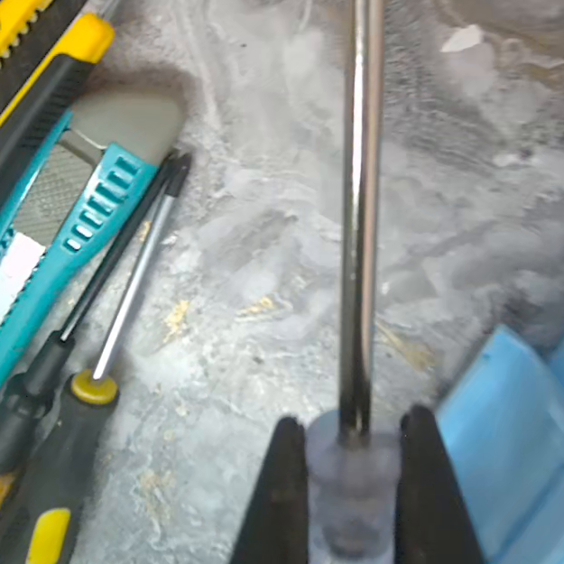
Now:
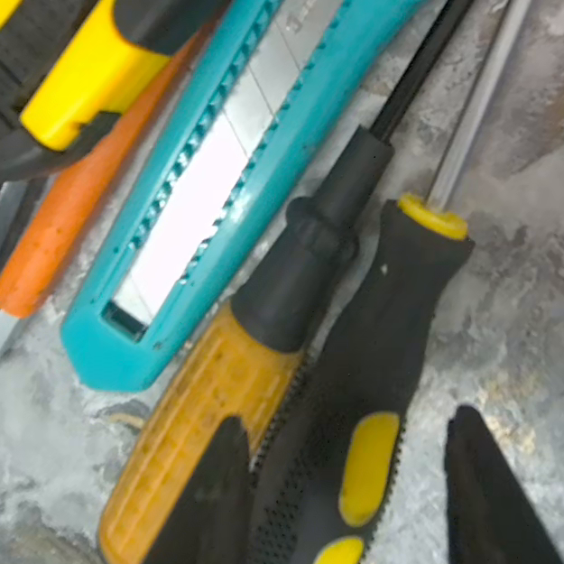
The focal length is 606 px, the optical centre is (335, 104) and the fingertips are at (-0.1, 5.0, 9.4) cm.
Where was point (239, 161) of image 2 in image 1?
out of view
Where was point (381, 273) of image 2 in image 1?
[59, 426]
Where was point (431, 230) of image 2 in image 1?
[85, 401]
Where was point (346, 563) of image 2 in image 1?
out of view
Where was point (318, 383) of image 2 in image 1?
[19, 494]
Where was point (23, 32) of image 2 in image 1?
out of view
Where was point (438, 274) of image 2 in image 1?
[89, 426]
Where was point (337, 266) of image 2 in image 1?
[37, 420]
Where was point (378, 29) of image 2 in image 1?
[57, 282]
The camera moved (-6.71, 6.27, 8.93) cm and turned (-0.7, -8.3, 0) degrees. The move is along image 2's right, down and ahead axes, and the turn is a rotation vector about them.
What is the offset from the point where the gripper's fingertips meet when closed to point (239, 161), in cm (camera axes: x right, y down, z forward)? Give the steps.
Match in image 1: out of view, so can't triangulate
Depth ≈ 12.1 cm
Right of the camera = (x - centre x) · depth / focal length = (239 - 335) · 12.1 / 606 = -1.9 cm
Down from the camera = (y - centre y) · depth / focal length = (161 - 104) · 12.1 / 606 = 1.1 cm
From the fingertips = (right, down, depth) - fingertips = (-1.9, 1.1, 12.1) - (-0.1, 5.0, 9.4) = (-1.8, -3.9, 2.7) cm
Is that point where the fingertips would close? no
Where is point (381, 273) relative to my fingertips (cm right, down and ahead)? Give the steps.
Match in image 1: (59, 426)
Lens distortion: small
Corrected for the turn = (59, 426) rotated by (0.7, 8.3, 0) degrees = (160, 400)
Parallax in x = 160 - 381 = -221 px
Pixels from centre = 160 - 335 = -175 px
Depth = (focal length · move right - pixels from centre · move ahead) / parallax = (606 · (-6.71) - (-175) · 8.93) / (-221) = (-4066.26 - (-1562.75)) / (-221) = -2503.51 / (-221) = 11.3 cm
Right of the camera ≈ 0.9 cm
Down from the camera ≈ 3.0 cm
From the fingertips = (right, down, depth) - fingertips = (0.9, 3.0, 11.3) - (-0.1, 5.0, 9.4) = (1.0, -2.0, 1.9) cm
Is that point where the fingertips would close? no
